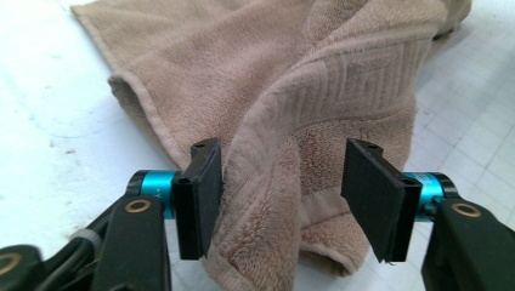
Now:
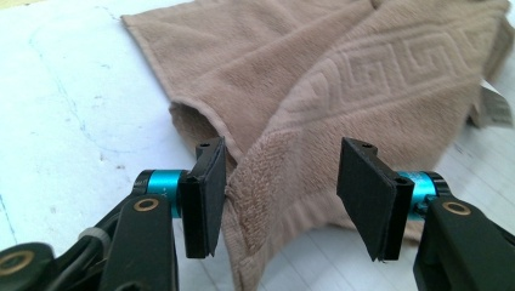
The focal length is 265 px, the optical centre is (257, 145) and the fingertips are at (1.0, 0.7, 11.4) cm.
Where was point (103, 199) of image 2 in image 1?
[53, 183]
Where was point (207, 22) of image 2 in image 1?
[159, 6]
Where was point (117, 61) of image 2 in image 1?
[67, 51]
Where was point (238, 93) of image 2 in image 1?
[175, 70]
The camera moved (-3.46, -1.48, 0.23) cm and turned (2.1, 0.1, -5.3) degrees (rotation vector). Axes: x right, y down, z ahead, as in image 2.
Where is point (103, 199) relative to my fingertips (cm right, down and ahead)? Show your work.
In image 1: (53, 183)
Lens distortion: small
Corrected for the turn = (53, 183) rotated by (-2.1, -0.1, 5.3) degrees = (48, 174)
Parallax in x = 48 - 103 = -55 px
Pixels from centre = 48 - 257 = -209 px
Depth = (focal length * move right - pixels from centre * move ahead) / parallax = (265 * (-3.46) - (-209) * 0.23) / (-55) = (-916.9 - (-48.07)) / (-55) = -868.83 / (-55) = 15.8 cm
Right of the camera = (x - centre x) * depth / focal length = (103 - 257) * 15.8 / 265 = -9.2 cm
Down from the camera = (y - centre y) * depth / focal length = (199 - 145) * 15.8 / 265 = 3.2 cm
From the fingertips = (right, down, depth) - fingertips = (-9.2, 3.2, 15.8) - (1.0, 0.7, 11.4) = (-10.2, 2.5, 4.4) cm
Would closing now pinch that exact spot? no
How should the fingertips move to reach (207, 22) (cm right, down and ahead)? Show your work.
In image 1: (159, 6)
Lens distortion: small
Corrected for the turn = (159, 6) rotated by (-2.1, -0.1, 5.3) degrees = (173, 10)
Parallax in x = 173 - 207 = -34 px
Pixels from centre = 173 - 257 = -84 px
Depth = (focal length * move right - pixels from centre * move ahead) / parallax = (265 * (-3.46) - (-84) * 0.23) / (-34) = (-916.9 - (-19.32)) / (-34) = -897.58 / (-34) = 26.4 cm
Right of the camera ~ -5.1 cm
Down from the camera ~ -12.4 cm
From the fingertips = (right, down, depth) - fingertips = (-5.1, -12.4, 26.4) - (1.0, 0.7, 11.4) = (-6.1, -13.1, 15.0) cm
Would closing now pinch that exact spot? no
